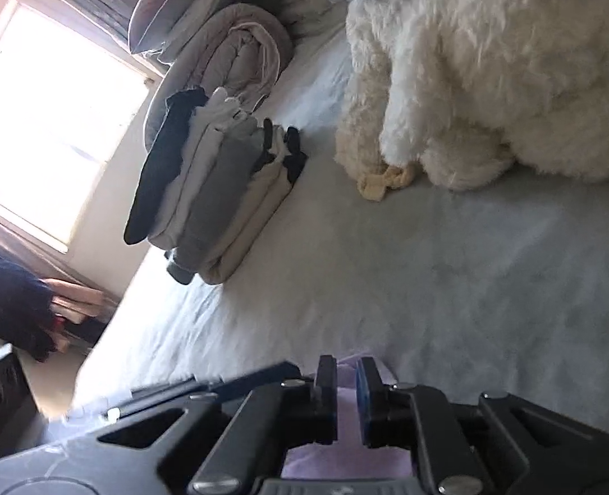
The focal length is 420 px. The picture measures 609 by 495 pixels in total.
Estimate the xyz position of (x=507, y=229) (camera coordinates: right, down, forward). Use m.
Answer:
(0.091, -0.009, 0.172)

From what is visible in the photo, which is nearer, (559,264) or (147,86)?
(559,264)

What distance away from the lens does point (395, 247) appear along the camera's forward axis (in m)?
0.241

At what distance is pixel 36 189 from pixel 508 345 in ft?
10.548

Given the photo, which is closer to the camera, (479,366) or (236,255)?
(479,366)

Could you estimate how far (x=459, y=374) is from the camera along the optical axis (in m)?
0.156

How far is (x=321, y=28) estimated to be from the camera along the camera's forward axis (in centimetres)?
80.7

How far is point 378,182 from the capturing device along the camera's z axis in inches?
11.01

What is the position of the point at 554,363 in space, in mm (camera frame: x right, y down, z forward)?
(85, 40, 121)

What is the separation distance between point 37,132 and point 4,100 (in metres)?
0.384

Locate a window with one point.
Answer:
[38,128]

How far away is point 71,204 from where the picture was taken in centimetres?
269.5

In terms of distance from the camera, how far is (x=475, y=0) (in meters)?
0.117

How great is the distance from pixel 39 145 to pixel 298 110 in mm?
2688

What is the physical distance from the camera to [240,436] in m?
0.071

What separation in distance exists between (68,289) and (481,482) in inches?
121.42

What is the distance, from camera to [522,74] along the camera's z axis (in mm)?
116

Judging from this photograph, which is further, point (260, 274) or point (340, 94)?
point (340, 94)
